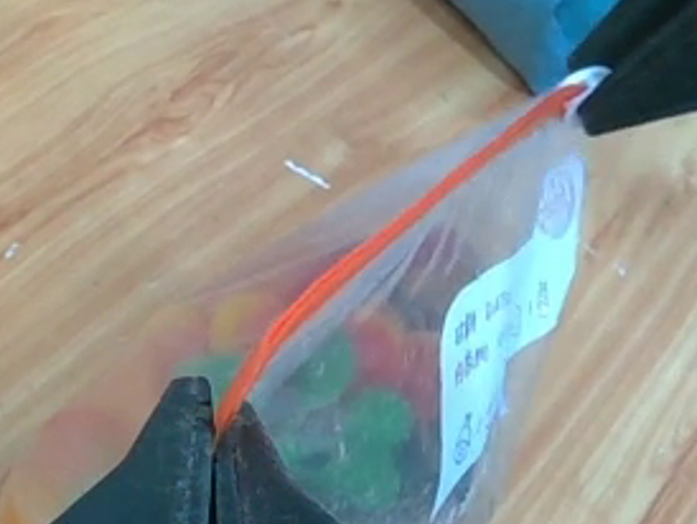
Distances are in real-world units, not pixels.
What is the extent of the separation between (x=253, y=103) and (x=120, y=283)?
5.43 inches

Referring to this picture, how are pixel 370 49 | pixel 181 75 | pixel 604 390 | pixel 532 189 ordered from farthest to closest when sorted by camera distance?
pixel 370 49 > pixel 181 75 > pixel 604 390 > pixel 532 189

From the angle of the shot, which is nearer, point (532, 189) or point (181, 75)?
point (532, 189)

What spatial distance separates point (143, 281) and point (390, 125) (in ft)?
0.572

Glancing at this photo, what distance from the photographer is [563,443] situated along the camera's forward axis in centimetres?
46.6

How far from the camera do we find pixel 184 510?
95 millimetres

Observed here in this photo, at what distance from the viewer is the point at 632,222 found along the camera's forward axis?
56.1cm

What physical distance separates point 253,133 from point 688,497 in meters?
0.271

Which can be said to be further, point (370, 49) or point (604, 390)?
point (370, 49)

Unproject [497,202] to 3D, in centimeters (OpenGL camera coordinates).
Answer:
(3.6, 1.5, -25.5)

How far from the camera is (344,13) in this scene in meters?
0.590

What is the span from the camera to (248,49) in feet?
1.807

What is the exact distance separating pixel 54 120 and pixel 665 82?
0.321m

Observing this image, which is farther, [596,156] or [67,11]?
[596,156]

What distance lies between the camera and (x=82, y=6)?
533 mm

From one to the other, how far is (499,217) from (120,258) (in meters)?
0.241

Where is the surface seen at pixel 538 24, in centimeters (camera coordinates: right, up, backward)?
(10.3, 13.1, -57.0)

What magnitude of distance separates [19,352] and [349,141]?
0.702 ft

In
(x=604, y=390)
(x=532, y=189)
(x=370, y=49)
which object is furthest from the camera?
(x=370, y=49)

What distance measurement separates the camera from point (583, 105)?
0.264 meters

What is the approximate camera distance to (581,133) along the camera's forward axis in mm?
271

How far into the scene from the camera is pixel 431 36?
0.601 metres

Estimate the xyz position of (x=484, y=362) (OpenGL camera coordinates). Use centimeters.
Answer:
(3.4, -2.6, -26.2)
